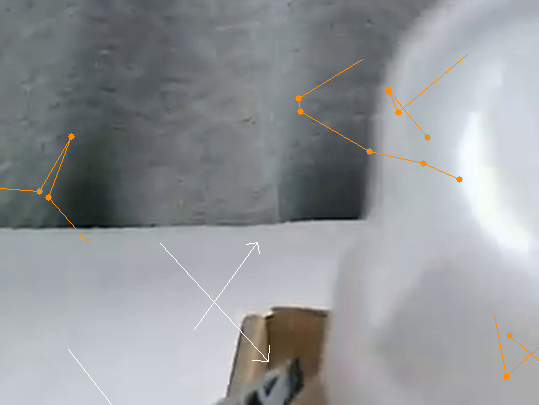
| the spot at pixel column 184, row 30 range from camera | 26.8 centimeters |
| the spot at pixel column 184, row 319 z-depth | 25.2 centimeters |
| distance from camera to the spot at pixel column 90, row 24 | 26.7 centimeters |
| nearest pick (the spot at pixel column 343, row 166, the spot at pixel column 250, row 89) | the spot at pixel column 250, row 89 |
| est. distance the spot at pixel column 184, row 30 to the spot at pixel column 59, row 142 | 6.2 centimeters |
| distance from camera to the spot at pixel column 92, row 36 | 26.9 centimeters |
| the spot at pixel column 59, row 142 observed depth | 28.7 centimeters |
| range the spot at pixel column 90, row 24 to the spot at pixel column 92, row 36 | 0.4 centimeters |
